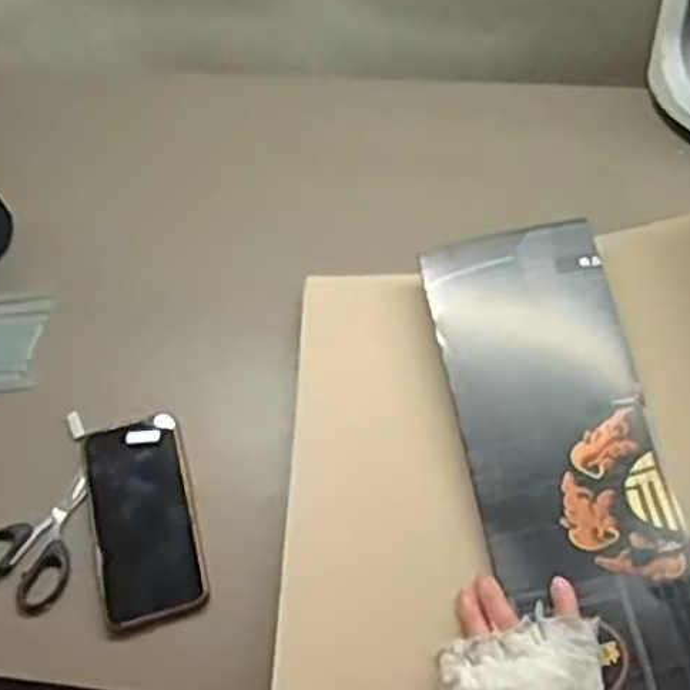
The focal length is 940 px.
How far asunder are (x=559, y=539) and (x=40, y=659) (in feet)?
1.27

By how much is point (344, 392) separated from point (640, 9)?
0.52 meters

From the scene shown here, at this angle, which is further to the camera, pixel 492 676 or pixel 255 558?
pixel 255 558

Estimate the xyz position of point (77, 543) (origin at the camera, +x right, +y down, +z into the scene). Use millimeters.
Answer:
(-203, 154, 730)

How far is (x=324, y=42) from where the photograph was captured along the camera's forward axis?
3.582 feet

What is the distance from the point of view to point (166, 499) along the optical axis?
729mm

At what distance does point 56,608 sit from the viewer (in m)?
0.71

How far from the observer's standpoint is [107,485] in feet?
2.45

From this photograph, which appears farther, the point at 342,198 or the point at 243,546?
the point at 342,198

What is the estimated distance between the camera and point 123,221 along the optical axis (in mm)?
894

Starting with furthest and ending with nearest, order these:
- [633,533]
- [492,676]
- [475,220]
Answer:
[475,220]
[633,533]
[492,676]

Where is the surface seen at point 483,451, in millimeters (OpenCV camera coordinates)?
(103, 79, 679)

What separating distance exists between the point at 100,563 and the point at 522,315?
37.6cm

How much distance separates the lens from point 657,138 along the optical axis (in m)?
0.87

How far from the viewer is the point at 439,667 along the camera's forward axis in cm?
61.4

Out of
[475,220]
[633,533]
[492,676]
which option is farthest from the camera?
[475,220]

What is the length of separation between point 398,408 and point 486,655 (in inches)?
7.89

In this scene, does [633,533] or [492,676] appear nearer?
[492,676]

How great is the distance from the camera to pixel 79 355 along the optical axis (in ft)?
2.80

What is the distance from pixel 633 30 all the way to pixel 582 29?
5.3 centimetres

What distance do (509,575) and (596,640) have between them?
77mm

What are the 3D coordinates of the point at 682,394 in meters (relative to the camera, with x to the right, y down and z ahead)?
(0.275, 0.041, 0.742)

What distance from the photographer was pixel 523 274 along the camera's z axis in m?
0.74
